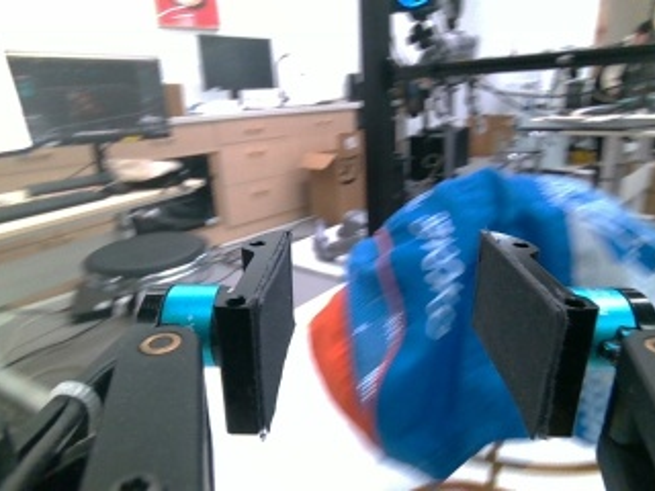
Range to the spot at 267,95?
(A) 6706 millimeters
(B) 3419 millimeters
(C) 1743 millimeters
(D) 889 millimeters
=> B
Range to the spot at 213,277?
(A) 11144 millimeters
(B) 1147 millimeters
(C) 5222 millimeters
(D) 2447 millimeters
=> D
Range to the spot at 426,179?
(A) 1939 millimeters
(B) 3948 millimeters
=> B
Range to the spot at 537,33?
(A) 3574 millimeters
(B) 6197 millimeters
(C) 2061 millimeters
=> A
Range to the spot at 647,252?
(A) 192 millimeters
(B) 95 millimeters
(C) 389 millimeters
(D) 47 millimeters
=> A
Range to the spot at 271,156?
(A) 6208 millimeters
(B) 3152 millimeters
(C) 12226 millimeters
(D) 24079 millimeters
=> B
